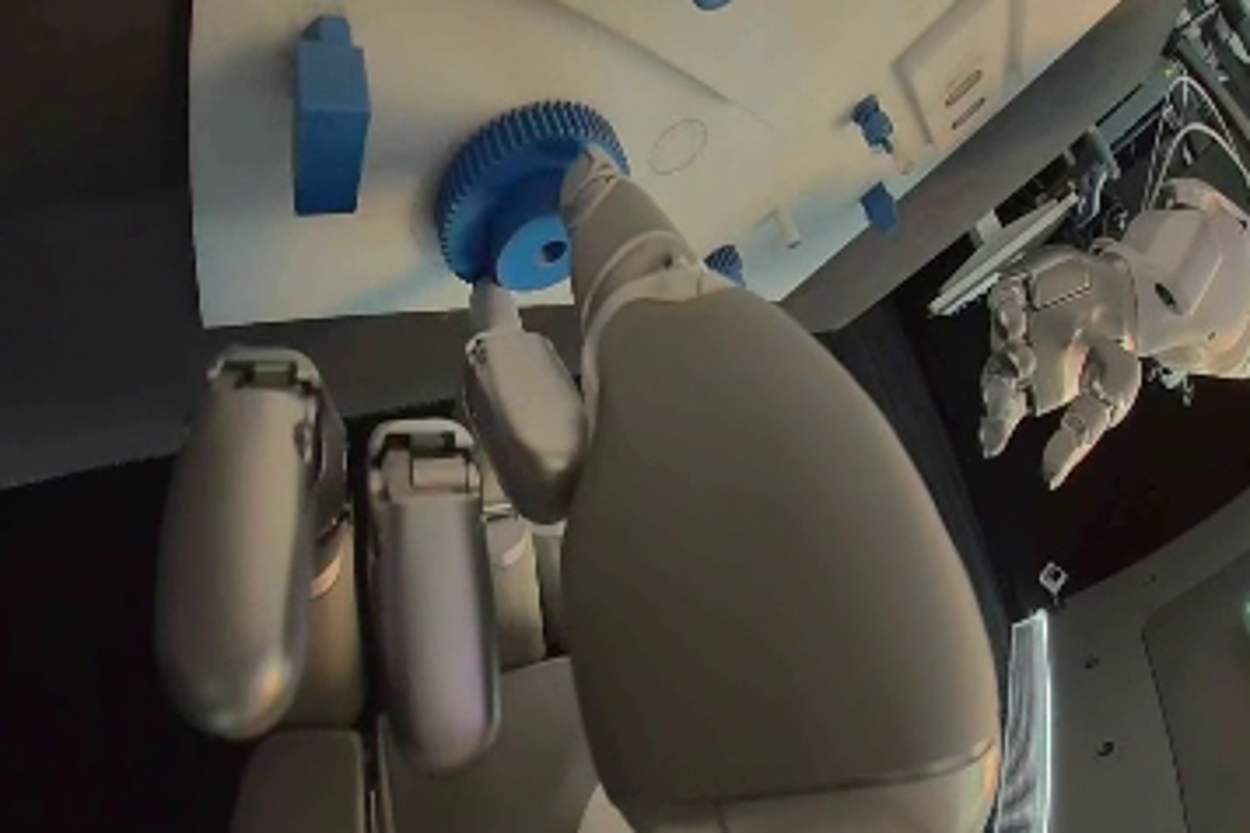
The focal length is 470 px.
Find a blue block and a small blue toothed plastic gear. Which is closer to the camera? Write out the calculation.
Blue block: pixel (330, 99), depth ≈ 6.3 cm
Small blue toothed plastic gear: pixel (498, 201), depth ≈ 12.4 cm
Comparison: 6.3 < 12.4
Closer: blue block
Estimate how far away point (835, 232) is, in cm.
31.0
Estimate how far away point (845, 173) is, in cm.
23.6
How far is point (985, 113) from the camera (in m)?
0.223
